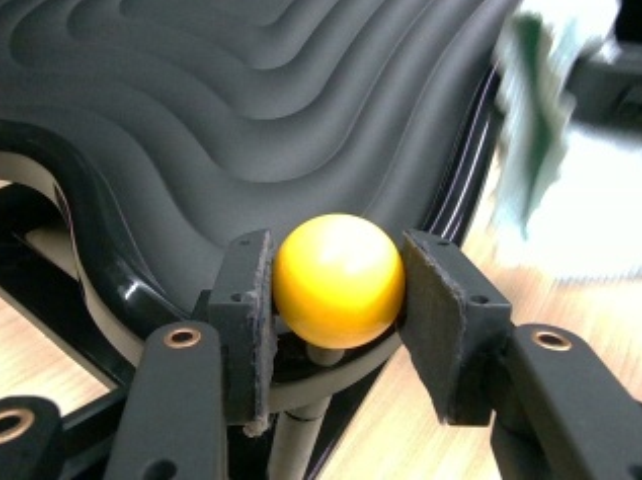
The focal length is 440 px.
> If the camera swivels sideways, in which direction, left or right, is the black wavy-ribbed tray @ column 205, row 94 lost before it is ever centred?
right
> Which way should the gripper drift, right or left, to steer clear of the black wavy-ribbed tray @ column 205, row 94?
right
